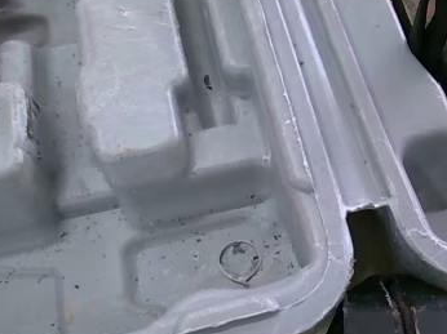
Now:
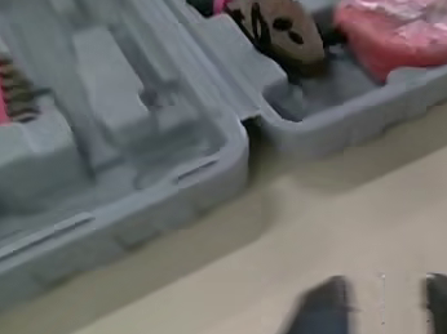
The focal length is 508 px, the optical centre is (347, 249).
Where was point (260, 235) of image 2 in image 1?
out of view
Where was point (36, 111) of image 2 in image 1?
out of view
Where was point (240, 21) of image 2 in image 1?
out of view
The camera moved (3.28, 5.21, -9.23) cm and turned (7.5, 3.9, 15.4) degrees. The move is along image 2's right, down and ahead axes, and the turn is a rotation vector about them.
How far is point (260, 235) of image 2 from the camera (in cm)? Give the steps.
Match in image 1: out of view, so can't triangulate
Estimated depth ≈ 19.5 cm
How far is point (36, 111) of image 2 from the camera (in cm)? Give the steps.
Match in image 1: out of view, so can't triangulate
Estimated depth ≈ 19.9 cm
